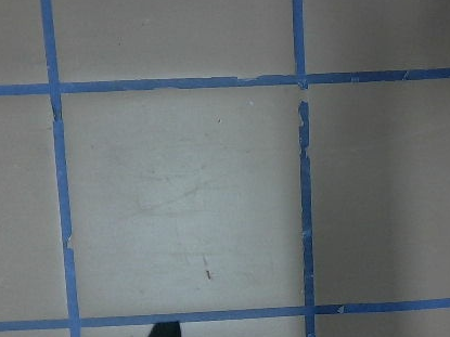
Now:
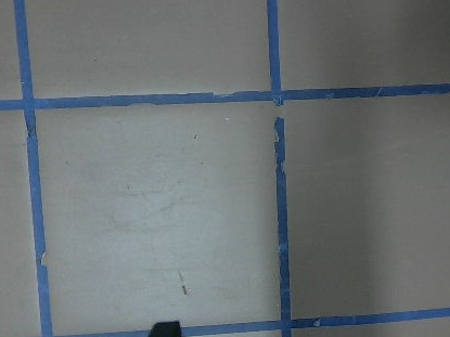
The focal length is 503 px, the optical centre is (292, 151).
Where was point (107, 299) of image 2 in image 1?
[132, 283]
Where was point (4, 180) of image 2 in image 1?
[31, 164]
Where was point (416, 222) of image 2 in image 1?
[443, 209]
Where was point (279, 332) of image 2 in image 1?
[302, 317]
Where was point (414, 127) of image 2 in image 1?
[442, 111]
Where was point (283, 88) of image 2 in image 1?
[308, 71]
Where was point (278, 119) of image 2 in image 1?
[302, 103]
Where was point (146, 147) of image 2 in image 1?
[171, 132]
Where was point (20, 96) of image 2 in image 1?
[46, 80]
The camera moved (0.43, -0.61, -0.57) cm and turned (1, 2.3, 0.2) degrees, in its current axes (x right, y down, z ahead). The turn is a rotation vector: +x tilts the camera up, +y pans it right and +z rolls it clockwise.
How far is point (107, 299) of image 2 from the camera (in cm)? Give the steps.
In image 1: (132, 283)
Lens distortion: small
With the camera's turn undone = (132, 283) rotated by (-1, -2.3, -0.2) degrees = (109, 295)
Disparity in y = 295 - 299 = -4 px, too small to triangulate
Estimated depth ≈ 50.6 cm
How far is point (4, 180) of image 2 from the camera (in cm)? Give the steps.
In image 1: (31, 164)
Lens distortion: small
With the camera's turn undone = (31, 164) rotated by (-1, -2.3, -0.2) degrees = (5, 174)
Disparity in y = 174 - 180 = -6 px, too small to triangulate
Estimated depth ≈ 48.7 cm
